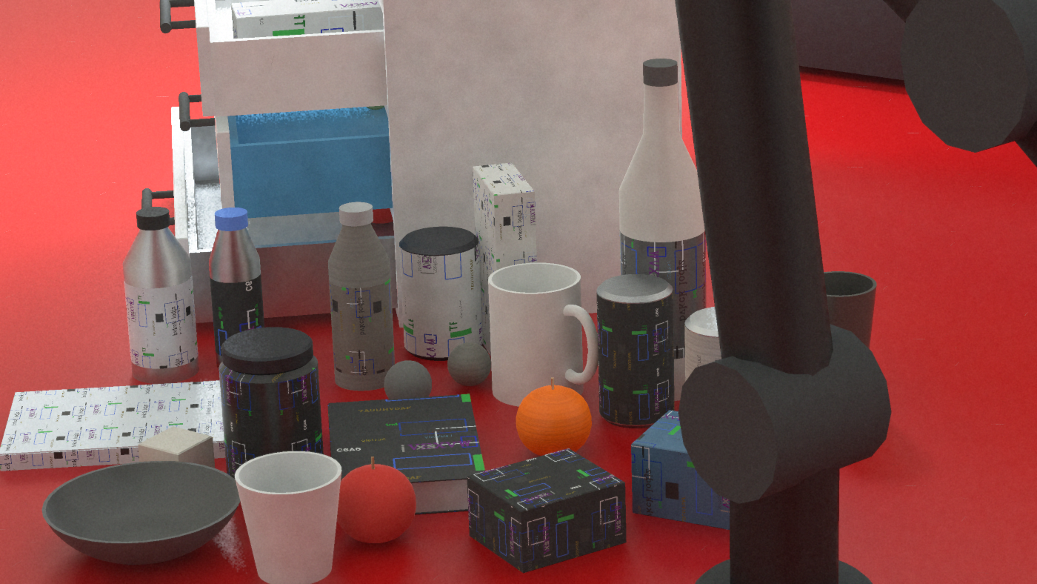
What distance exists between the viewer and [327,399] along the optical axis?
2.424 meters

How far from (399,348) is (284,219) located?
0.381 m

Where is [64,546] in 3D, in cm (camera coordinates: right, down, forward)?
(-36.3, 20.3, 214.9)

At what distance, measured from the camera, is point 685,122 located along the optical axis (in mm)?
3217

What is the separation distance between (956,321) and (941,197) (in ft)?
1.251

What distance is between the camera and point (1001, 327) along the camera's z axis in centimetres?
254.1

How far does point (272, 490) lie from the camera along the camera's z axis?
2104 millimetres

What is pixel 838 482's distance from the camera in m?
1.921

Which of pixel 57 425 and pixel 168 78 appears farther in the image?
pixel 168 78

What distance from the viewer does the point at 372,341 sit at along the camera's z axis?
2.427m

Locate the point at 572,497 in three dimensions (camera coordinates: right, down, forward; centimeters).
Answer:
(4.2, 15.9, 208.0)

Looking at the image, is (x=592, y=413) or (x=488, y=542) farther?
(x=592, y=413)

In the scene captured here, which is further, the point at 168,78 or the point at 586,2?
the point at 168,78

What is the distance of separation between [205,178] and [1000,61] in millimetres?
1566

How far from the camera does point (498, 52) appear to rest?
2.513m

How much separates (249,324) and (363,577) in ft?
1.522

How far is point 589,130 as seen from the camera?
2550mm
